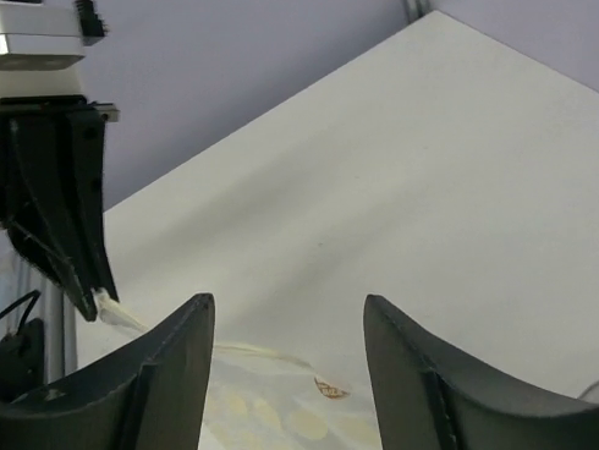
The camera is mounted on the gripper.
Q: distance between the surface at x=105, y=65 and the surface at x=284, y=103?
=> That's roughly 27.5 centimeters.
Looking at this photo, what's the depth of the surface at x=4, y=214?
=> I'd estimate 30.6 centimeters.
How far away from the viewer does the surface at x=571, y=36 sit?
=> Around 53.7 centimeters.
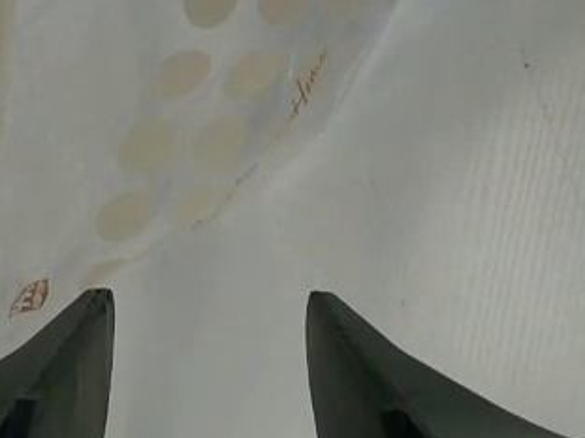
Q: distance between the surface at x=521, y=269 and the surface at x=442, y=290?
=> That's roughly 3.3 centimeters.
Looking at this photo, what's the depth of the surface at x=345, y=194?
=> I'd estimate 31.6 centimeters.
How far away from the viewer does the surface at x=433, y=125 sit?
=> Around 28.5 centimeters.
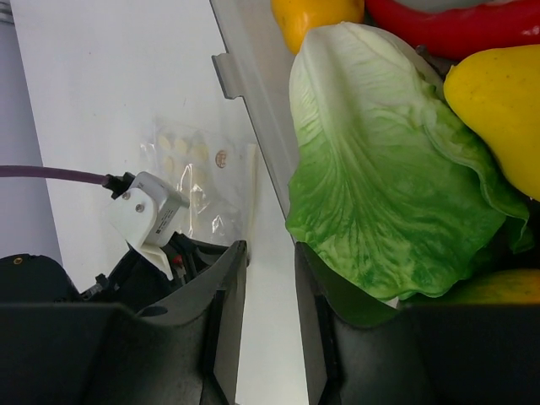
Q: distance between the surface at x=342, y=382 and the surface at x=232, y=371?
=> That's roughly 5.3 centimeters.
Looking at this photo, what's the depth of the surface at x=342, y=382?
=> I'd estimate 6.1 centimeters.
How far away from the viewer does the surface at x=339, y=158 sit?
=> Around 17.8 centimeters.
